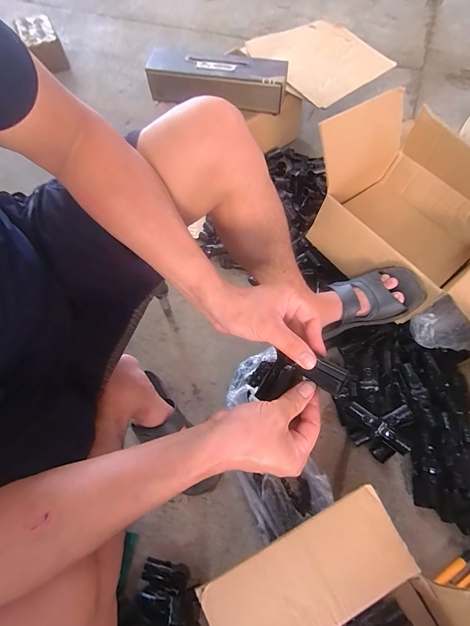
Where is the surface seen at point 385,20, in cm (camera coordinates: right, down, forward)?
(63.4, -123.5, 130.9)

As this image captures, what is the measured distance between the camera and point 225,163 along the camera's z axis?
38.2 cm

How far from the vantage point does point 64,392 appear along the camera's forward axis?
1.447 feet

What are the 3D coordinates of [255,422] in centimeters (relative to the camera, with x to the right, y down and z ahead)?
(2.0, 10.6, 30.1)

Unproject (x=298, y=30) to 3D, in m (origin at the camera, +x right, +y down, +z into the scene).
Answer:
(0.206, -0.914, 1.005)

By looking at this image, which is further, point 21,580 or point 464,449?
point 464,449

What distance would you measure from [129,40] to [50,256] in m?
1.503

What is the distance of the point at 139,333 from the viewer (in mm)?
760

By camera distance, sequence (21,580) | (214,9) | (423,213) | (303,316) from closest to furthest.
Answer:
(21,580)
(303,316)
(423,213)
(214,9)

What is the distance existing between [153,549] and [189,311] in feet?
1.600

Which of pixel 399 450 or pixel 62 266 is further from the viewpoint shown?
pixel 399 450

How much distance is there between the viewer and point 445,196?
75.6cm

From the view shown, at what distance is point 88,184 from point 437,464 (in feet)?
2.442

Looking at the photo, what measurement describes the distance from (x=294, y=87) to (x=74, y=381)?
970 mm

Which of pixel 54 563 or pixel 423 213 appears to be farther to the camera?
pixel 423 213

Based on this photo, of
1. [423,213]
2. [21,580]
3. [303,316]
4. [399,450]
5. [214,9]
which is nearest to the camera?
[21,580]

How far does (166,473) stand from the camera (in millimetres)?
283

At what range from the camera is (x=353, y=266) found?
0.705 meters

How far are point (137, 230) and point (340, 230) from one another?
0.478 metres

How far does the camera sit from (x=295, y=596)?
0.454 meters

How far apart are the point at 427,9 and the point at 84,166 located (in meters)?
1.818

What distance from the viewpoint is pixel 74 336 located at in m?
0.461

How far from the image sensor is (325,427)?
26.23 inches
